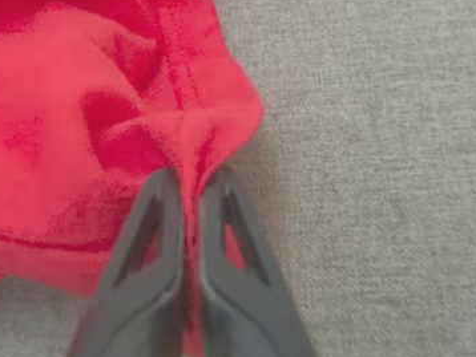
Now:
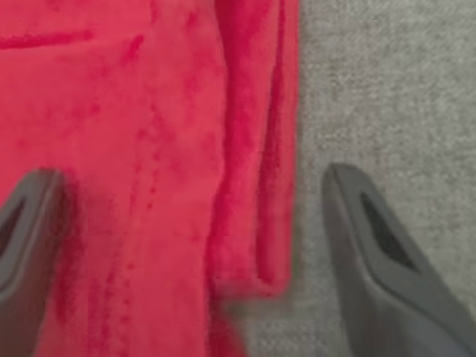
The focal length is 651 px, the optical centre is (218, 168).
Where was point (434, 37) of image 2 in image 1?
out of view
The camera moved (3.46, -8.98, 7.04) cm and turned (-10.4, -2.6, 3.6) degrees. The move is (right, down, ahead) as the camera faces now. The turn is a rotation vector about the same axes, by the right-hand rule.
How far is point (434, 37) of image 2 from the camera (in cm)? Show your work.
In image 1: out of view, so can't triangulate
Estimated depth ≈ 11.0 cm
